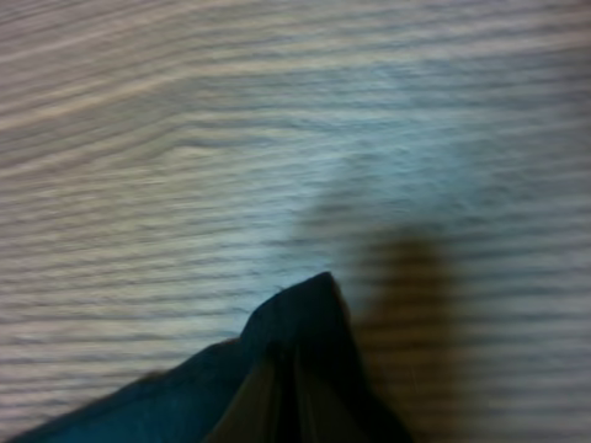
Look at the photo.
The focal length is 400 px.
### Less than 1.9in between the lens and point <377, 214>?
Nope.

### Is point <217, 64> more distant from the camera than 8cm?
Yep.

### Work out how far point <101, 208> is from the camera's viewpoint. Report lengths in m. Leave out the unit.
0.114

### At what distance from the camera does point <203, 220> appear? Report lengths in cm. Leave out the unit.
10.9

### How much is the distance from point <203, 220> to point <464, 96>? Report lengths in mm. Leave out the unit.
75

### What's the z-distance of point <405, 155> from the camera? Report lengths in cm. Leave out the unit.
10.1

